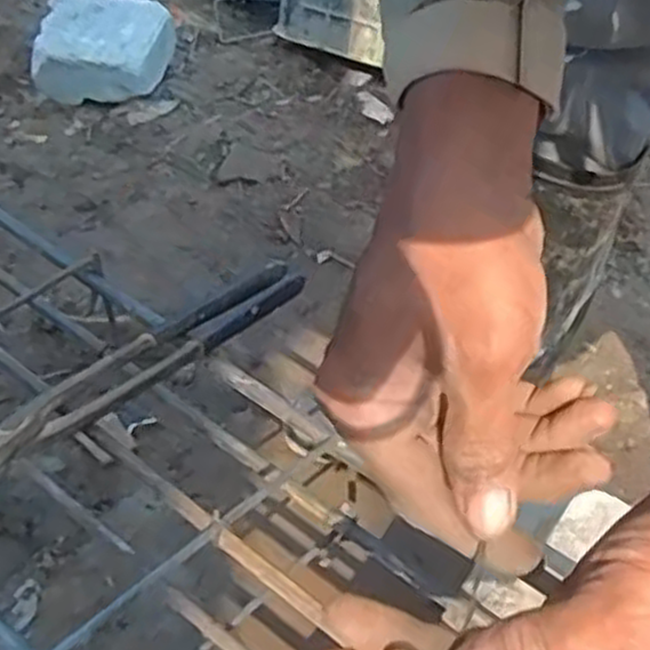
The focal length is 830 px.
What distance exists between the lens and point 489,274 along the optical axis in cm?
26.0

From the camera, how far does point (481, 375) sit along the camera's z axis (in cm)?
25.6

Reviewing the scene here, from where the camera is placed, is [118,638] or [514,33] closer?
[514,33]

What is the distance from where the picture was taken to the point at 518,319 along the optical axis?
0.841ft

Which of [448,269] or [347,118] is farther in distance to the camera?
[347,118]

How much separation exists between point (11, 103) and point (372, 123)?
1.858 ft

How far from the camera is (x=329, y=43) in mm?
1375

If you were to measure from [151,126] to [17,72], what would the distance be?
0.976 feet

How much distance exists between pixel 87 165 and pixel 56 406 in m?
0.808

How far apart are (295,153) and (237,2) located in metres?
0.550

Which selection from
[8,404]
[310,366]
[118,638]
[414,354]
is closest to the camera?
[414,354]

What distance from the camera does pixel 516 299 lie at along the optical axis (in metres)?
0.258

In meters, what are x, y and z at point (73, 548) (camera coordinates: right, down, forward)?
(-0.212, 0.188, 0.714)

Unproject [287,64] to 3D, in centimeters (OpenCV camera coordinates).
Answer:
(-6.6, -45.4, 142.5)

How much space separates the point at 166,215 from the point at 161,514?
0.461m

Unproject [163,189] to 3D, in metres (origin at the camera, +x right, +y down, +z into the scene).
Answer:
(-0.219, -0.186, 1.126)

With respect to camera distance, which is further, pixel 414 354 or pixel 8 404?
pixel 8 404

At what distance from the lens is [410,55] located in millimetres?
304

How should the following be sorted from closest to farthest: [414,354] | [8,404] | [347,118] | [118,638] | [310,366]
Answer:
1. [414,354]
2. [118,638]
3. [8,404]
4. [310,366]
5. [347,118]

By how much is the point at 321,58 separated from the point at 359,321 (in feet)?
4.111

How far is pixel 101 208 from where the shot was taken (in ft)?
3.573

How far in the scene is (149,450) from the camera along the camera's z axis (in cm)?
80.0

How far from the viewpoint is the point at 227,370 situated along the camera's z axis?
481 millimetres
